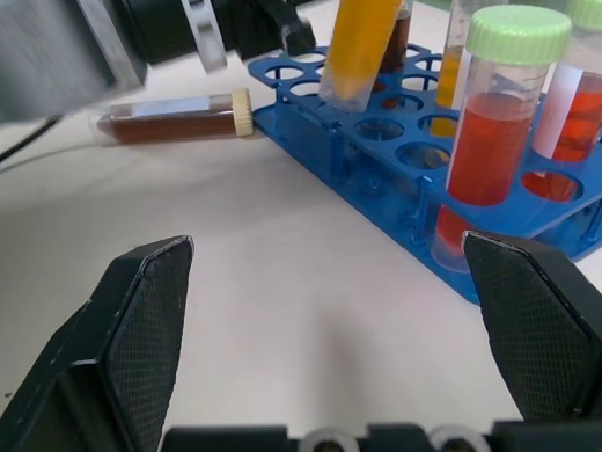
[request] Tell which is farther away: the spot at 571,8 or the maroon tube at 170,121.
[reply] The maroon tube at 170,121
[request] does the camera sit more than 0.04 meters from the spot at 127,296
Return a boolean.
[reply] True
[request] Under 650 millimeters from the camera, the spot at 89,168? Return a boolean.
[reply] True
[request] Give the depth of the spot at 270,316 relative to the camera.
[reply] 0.202 meters
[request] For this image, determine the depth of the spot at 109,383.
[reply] 0.060 meters
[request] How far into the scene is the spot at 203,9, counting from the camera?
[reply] 0.173 meters
